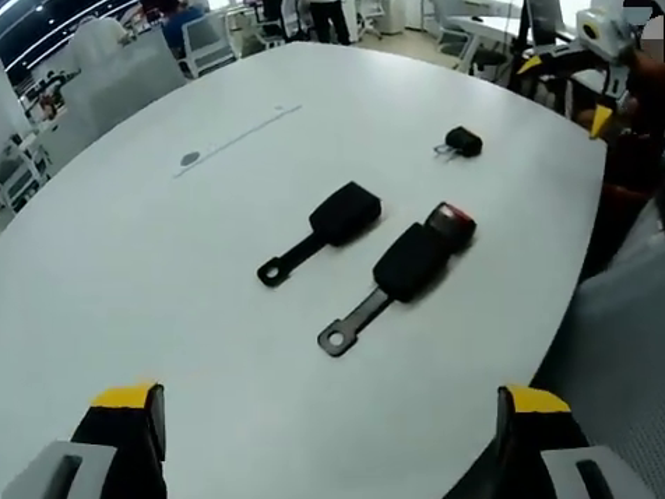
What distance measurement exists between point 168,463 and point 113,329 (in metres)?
0.187

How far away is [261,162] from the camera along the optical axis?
0.454 m

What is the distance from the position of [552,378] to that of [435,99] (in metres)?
0.557

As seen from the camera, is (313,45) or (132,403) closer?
(132,403)

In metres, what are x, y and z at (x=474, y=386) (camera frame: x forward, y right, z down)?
(0.228, 0.130, 0.125)

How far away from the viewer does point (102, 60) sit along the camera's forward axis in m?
0.665

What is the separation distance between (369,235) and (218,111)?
1.714 ft

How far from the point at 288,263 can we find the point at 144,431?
0.876ft

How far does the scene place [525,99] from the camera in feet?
1.832

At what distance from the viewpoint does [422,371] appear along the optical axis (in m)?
0.245

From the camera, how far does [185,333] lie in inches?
11.32

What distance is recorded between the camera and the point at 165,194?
438 mm

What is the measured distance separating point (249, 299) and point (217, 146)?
13.65 inches

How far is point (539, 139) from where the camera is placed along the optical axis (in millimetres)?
450

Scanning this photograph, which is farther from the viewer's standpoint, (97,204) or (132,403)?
(97,204)

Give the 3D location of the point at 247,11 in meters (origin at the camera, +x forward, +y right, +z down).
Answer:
(2.864, -1.098, -3.139)

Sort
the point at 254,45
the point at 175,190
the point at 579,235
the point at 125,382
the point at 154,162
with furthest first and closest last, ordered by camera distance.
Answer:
the point at 254,45
the point at 154,162
the point at 175,190
the point at 579,235
the point at 125,382

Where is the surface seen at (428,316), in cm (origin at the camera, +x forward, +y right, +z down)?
(27.7, 9.5, 6.6)

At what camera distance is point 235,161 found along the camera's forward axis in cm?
46.7

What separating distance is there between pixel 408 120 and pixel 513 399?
0.512 meters

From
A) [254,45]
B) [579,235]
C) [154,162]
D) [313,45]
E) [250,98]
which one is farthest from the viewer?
[254,45]

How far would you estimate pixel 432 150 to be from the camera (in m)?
0.436

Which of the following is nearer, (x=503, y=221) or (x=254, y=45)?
(x=503, y=221)
